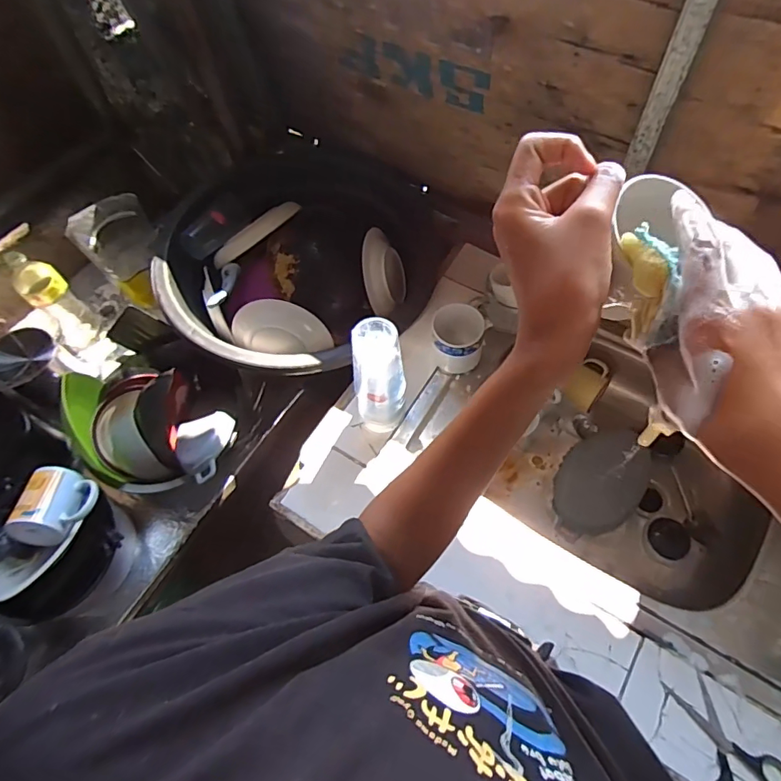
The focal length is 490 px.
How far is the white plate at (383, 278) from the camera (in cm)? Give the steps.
Opposite edges: (372, 227), (389, 318)
Actual span ≈ 18.2 cm
Apparent span = √((389 - 372)² + (318 - 227)²) = 93 px
Distance = focal length · actual span / apparent span = 490 · 18.2 / 93 = 95.9 cm
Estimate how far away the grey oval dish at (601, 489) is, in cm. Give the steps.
Opposite edges: (602, 431), (601, 534)
Actual span ≈ 17.5 cm
Apparent span = √((602 - 601)² + (534 - 431)²) = 103 px
Distance = focal length · actual span / apparent span = 490 · 17.5 / 103 = 83.3 cm
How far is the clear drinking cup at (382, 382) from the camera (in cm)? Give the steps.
Opposite edges: (369, 317), (387, 432)
Actual span ≈ 17.3 cm
Apparent span = √((387 - 369)² + (432 - 317)²) = 116 px
Distance = focal length · actual span / apparent span = 490 · 17.3 / 116 = 73.1 cm
